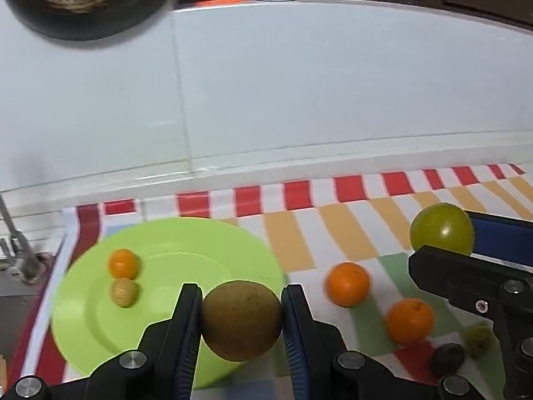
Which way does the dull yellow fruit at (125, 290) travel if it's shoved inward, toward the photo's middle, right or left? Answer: Right
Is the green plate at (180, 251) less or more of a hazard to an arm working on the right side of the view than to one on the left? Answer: Less
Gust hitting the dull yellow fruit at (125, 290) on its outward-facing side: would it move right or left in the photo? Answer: Right
